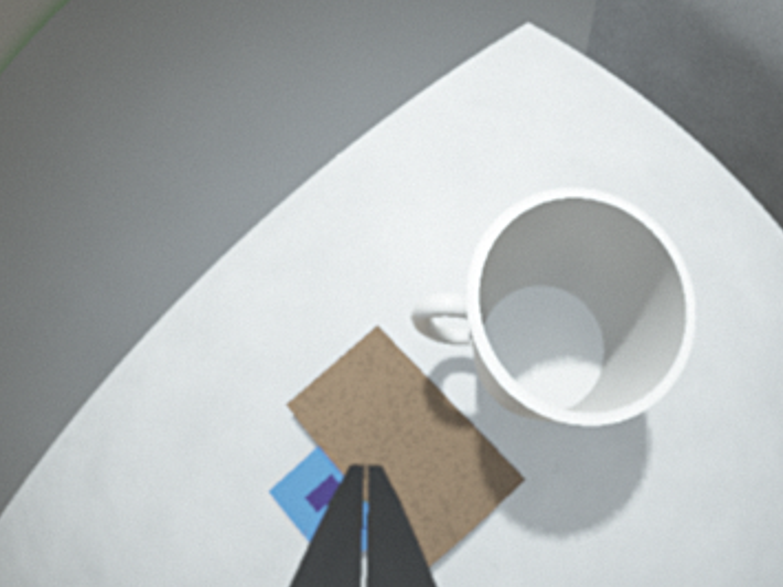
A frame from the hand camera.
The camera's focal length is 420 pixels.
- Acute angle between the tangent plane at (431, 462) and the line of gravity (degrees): 81 degrees
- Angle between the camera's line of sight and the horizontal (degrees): 70 degrees
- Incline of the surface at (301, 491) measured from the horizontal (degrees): 0 degrees
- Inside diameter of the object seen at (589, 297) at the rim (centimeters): 8.6 cm
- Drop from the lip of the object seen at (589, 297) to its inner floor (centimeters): 11.0 cm
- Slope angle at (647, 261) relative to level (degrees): 89 degrees
